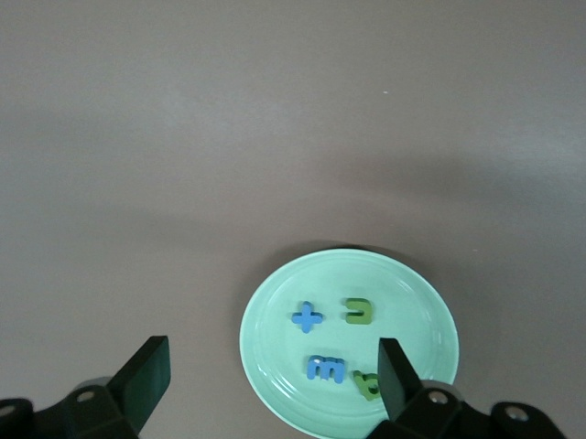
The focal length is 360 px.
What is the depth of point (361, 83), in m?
0.30
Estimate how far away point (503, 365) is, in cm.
33.8
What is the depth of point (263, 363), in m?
0.36
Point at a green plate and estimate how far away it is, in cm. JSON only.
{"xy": [322, 407], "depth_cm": 36.4}
